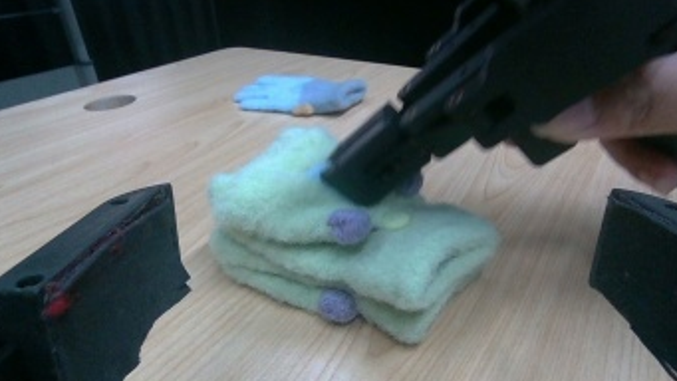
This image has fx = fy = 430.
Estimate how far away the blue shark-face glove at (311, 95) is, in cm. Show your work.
Actual size ≈ 12.7 cm
Opposite edges: (237, 95), (364, 95)
Apparent size = 364 − 237 = 127 px
Distance from the camera = focal length × actual size / apparent size = 430 × 12.7 / 127 = 43.0 cm
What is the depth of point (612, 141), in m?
0.175
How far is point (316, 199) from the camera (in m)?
0.172
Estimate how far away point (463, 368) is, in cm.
15.5
